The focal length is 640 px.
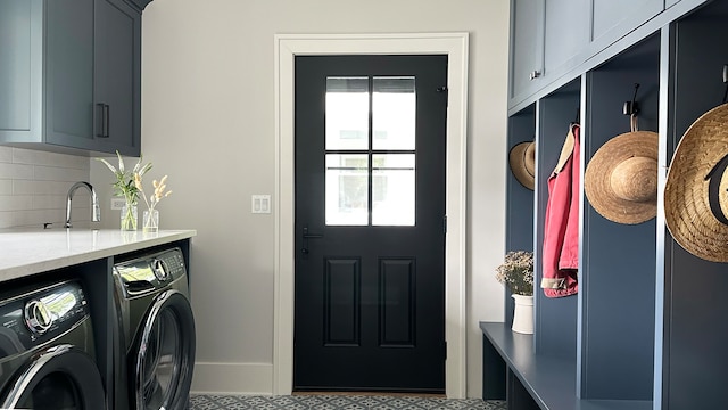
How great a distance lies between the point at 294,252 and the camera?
356 cm

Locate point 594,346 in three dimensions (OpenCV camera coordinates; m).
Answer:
(0.80, 0.49, 2.25)

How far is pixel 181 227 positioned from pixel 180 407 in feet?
3.60

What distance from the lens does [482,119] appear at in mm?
3500

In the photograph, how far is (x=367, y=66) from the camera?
3.54m

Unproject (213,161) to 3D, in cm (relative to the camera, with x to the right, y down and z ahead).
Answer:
(-84, -24, 357)

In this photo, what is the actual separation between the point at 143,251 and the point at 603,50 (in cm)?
196

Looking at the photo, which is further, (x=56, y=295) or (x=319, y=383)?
(x=319, y=383)

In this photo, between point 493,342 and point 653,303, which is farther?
point 493,342

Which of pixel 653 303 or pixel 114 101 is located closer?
pixel 653 303

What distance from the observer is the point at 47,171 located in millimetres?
3293

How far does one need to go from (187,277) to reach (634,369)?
6.39 ft

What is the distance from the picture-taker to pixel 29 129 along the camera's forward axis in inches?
105

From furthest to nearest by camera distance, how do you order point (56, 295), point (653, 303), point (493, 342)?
point (493, 342) → point (653, 303) → point (56, 295)

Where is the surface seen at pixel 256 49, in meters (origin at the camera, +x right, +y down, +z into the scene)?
(-0.59, -0.85, 3.54)

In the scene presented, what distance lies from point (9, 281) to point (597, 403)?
1.89m

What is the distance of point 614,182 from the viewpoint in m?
2.08

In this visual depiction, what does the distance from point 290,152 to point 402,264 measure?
873 millimetres

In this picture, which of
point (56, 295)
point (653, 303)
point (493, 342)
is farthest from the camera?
point (493, 342)

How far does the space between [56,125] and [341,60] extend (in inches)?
59.2

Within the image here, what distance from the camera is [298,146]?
3572 millimetres

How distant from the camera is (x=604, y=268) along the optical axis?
2.23 m

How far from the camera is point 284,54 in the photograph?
3.51 m
